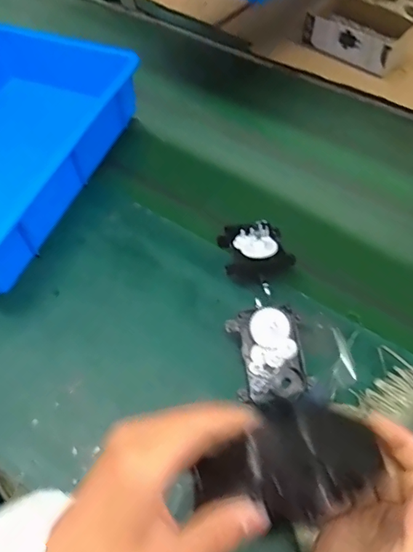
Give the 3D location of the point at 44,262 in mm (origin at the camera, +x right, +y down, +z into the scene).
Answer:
(-204, -18, 576)

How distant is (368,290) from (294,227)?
0.542 feet

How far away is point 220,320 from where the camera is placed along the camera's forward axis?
1.751 ft

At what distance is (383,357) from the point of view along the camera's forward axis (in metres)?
0.50

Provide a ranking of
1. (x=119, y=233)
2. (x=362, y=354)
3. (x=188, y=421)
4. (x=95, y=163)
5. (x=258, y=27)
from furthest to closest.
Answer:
1. (x=258, y=27)
2. (x=95, y=163)
3. (x=119, y=233)
4. (x=362, y=354)
5. (x=188, y=421)

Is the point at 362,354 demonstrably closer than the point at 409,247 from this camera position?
Yes

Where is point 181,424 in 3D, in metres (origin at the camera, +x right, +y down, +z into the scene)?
(-0.014, 0.083, 0.258)

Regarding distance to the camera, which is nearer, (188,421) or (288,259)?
(188,421)

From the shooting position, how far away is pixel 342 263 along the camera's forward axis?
0.79 m

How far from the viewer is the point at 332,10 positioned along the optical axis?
86.1 centimetres

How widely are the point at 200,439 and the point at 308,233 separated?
603 millimetres

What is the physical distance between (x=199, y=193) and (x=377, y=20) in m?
0.48

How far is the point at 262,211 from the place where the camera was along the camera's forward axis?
2.619ft

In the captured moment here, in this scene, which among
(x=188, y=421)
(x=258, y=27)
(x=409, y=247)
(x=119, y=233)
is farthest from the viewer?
(x=258, y=27)

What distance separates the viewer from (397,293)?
0.74m

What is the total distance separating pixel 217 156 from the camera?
790 mm

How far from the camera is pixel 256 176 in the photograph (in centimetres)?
80.5

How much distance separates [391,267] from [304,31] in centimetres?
47.1

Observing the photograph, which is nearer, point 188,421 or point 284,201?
point 188,421

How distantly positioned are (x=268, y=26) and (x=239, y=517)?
88.8cm

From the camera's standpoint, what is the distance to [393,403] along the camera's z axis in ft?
1.52

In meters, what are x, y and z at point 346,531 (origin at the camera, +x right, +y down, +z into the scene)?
(0.087, 0.157, 0.285)
